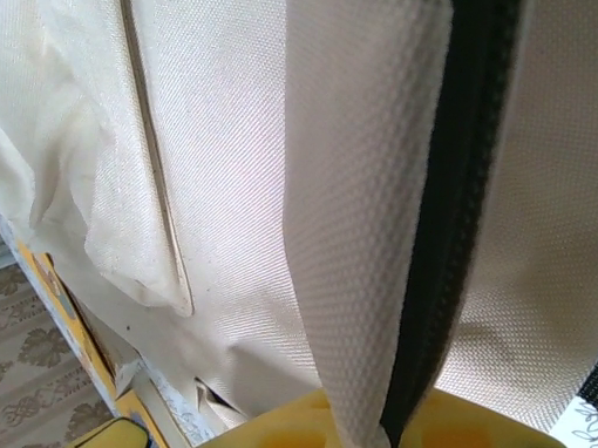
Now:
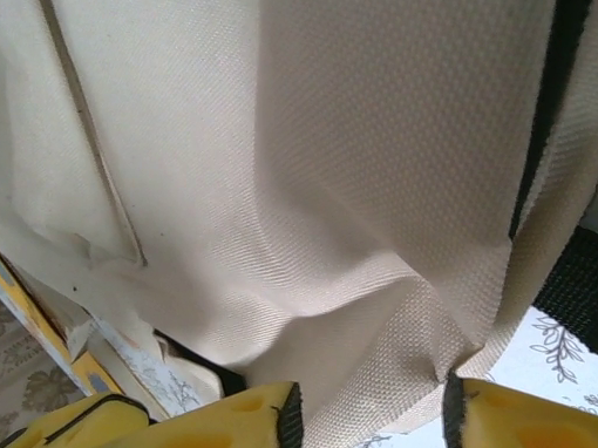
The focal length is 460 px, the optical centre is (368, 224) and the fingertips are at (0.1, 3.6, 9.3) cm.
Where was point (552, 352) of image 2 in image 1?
[596, 440]
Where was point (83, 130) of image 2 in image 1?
[155, 189]
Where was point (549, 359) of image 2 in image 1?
[592, 447]
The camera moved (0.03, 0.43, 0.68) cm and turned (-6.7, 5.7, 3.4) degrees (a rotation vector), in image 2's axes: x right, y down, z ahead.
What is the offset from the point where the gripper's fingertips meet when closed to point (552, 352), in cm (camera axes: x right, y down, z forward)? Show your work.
Same point in image 1: (596, 440)
Lens distortion: small, but the shift is too small to rely on once the turn is undone
Depth by eye ≈ 12.7 cm
Right of the camera = (x - centre x) × depth / focal length = (552 - 368) × 12.7 / 460 = 5.1 cm
Down from the camera = (y - centre y) × depth / focal length = (352 - 224) × 12.7 / 460 = 3.5 cm
Offset = (right, down, depth) - fingertips = (5.1, 3.5, 12.7) - (0.1, 3.6, 9.3) = (5.0, -0.1, 3.4) cm
Between the fingers? no
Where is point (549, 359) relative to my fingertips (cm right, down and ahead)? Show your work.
Same point in image 1: (592, 447)
Lens distortion: small, but the shift is too small to rely on once the turn is undone
Depth by eye ≈ 12.9 cm
Right of the camera = (x - centre x) × depth / focal length = (549 - 368) × 12.9 / 460 = 5.1 cm
Down from the camera = (y - centre y) × depth / focal length = (359 - 224) × 12.9 / 460 = 3.8 cm
Offset = (right, down, depth) - fingertips = (5.1, 3.8, 12.9) - (0.1, 3.6, 9.3) = (5.0, 0.2, 3.6) cm
Between the fingers? no
